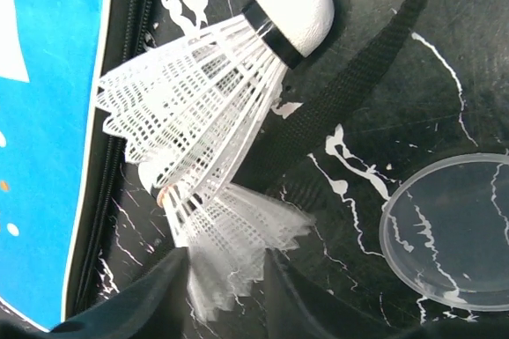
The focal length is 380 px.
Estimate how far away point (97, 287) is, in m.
0.290
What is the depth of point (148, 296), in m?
0.094
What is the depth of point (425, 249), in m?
0.157
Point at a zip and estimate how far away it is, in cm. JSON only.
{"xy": [140, 12], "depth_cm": 15.9}
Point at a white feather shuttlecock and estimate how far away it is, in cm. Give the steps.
Location: (189, 94)
Endpoints: (122, 138), (331, 24)
Apparent size = sqrt((331 - 122)**2 + (138 - 24)**2) = 238 px
True size ~ 7.7 cm
Depth = focal length * true size / apparent size = 380 * 7.7 / 238 = 12.3 cm
